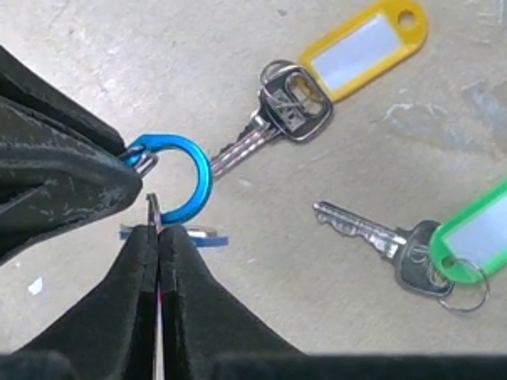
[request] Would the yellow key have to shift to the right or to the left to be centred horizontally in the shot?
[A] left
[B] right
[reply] A
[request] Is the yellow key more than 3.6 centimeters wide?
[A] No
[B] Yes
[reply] A
